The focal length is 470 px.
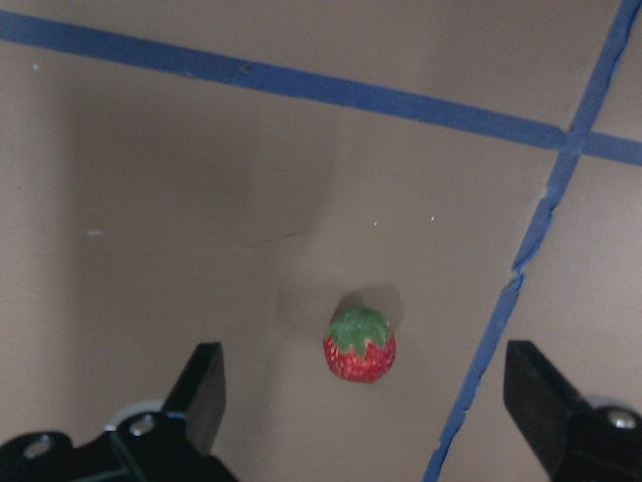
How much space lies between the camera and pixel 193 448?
8.8 cm

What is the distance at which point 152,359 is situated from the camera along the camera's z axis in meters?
0.220

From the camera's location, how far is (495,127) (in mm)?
190

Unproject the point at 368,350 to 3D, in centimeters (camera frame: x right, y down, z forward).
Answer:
(1.7, 4.7, 19.7)

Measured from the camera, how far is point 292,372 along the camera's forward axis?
9.12 inches

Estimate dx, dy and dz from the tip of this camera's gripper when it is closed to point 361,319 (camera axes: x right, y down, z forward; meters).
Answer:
(0.002, -0.004, 0.042)

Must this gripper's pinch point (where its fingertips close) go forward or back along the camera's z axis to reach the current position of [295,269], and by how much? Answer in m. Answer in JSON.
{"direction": "forward", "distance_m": 0.048}

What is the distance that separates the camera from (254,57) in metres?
0.170

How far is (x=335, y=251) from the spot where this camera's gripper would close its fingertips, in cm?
5.8

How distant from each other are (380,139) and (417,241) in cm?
5.0

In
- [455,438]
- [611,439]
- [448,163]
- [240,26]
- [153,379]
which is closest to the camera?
[611,439]

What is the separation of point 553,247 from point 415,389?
99 millimetres

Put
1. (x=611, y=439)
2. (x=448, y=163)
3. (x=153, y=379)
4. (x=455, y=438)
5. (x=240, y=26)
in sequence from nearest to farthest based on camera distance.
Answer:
(x=611, y=439), (x=240, y=26), (x=448, y=163), (x=153, y=379), (x=455, y=438)

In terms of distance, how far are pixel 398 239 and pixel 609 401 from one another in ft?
0.529

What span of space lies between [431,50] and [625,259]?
141 millimetres

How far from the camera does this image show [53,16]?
0.158 meters

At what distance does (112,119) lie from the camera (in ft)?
0.569

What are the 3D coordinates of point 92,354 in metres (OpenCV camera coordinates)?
(-0.108, 0.053, 0.215)

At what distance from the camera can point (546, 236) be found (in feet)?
0.706

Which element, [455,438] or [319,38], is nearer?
[319,38]

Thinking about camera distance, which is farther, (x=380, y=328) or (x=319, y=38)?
(x=380, y=328)

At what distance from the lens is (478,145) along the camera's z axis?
193 millimetres

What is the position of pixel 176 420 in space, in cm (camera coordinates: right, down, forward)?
(-3.5, 4.1, 10.7)

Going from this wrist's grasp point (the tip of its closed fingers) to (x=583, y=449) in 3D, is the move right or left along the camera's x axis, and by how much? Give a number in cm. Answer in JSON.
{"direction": "right", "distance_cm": 3.7}

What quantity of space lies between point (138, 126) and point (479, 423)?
229mm

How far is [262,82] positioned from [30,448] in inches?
5.24

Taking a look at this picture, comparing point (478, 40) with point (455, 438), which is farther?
point (455, 438)
